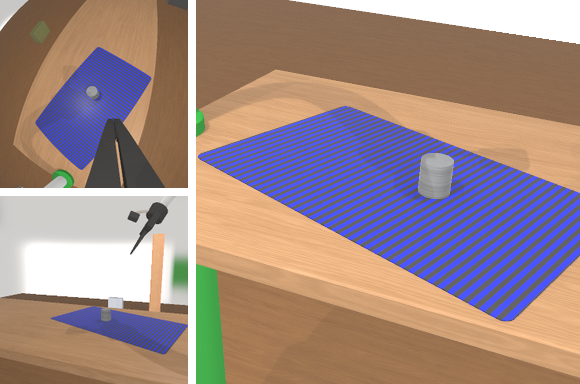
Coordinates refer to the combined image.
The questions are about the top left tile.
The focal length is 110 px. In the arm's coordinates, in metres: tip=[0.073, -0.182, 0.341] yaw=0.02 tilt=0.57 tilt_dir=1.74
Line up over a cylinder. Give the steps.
Cylinder: at (92, 92)
Where the gripper would land: (115, 121)
Offset right in the picture: about -0.075 m
Offset up in the picture: about 0.102 m
Picture right, in the arm's axes = (cos(yaw), sin(yaw)) = (cos(0.02), sin(0.02)) = (1.000, 0.020)
Picture up, in the arm's axes = (-sin(yaw), cos(yaw)) = (-0.020, 1.000)
Move = offset right * picture right + offset up * picture up = -0.075 * (1.000, 0.020) + 0.102 * (-0.020, 1.000) = (-0.077, 0.100) m
New position = tip + move = (0.073, -0.182) + (-0.077, 0.100) = (-0.004, -0.082) m
Length of the move = sqrt((-0.077)^2 + 0.100^2) = 0.126 m
Lined up to begin with (within 0.02 m)? 0.126 >= 0.02, so no
